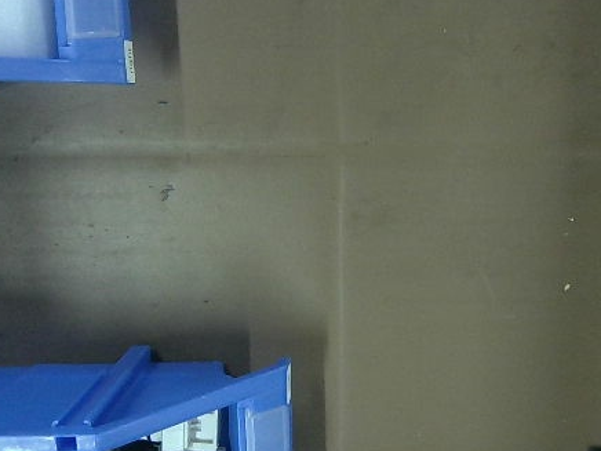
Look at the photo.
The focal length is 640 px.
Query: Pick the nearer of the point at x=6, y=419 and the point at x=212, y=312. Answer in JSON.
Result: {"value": "point at x=6, y=419"}
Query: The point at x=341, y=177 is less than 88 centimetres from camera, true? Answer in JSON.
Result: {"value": true}
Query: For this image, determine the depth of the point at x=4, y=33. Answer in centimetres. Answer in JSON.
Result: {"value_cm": 41.8}
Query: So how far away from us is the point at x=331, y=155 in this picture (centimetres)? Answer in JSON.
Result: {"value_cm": 44.5}
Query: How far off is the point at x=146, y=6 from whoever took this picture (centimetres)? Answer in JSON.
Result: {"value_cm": 43.4}
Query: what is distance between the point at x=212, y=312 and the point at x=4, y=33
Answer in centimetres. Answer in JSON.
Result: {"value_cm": 22.8}
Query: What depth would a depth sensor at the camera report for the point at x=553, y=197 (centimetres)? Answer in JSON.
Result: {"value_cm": 44.3}
